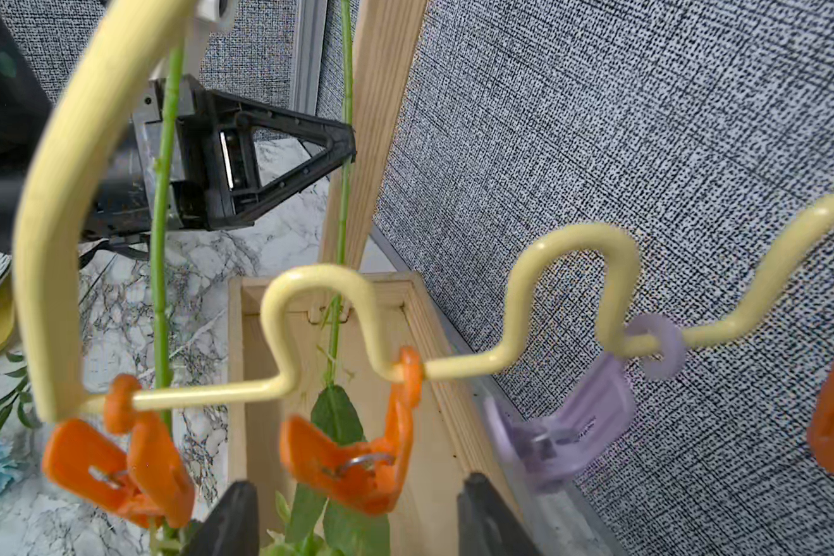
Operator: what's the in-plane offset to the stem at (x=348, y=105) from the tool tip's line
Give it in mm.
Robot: 12 to the left, 43 up
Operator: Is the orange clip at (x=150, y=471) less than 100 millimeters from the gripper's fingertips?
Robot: Yes
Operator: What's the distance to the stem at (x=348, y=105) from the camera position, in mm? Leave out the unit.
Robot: 345
